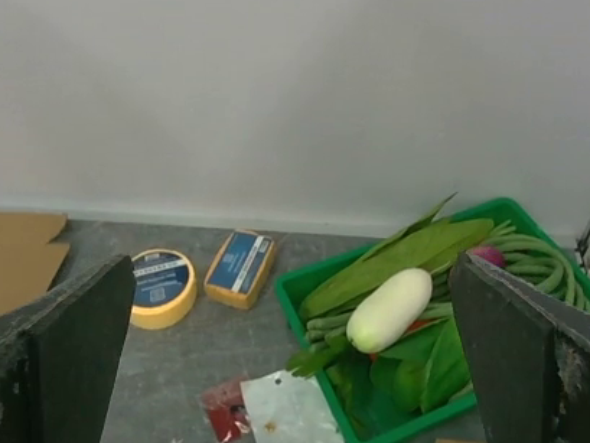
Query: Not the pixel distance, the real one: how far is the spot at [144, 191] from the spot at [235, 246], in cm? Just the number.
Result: 19.1
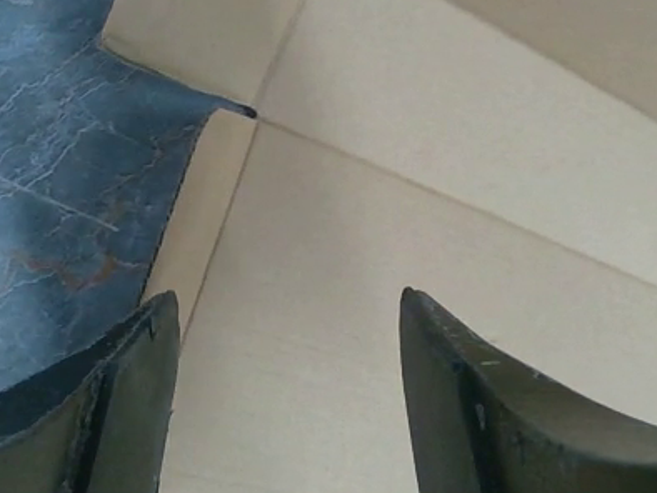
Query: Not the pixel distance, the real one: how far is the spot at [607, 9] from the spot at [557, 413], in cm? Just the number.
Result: 21.0
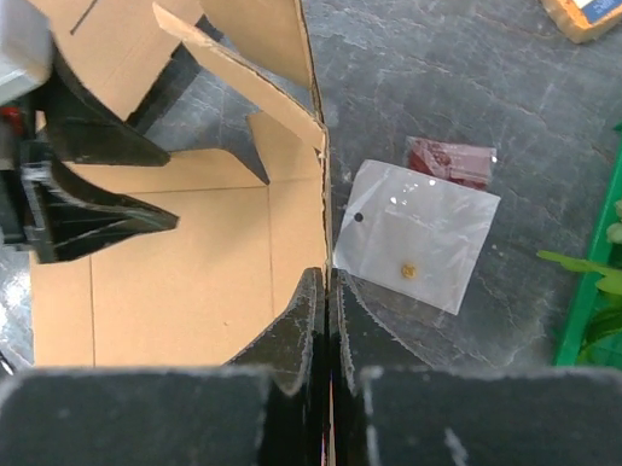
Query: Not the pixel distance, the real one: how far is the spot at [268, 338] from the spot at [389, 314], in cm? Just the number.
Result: 29.4
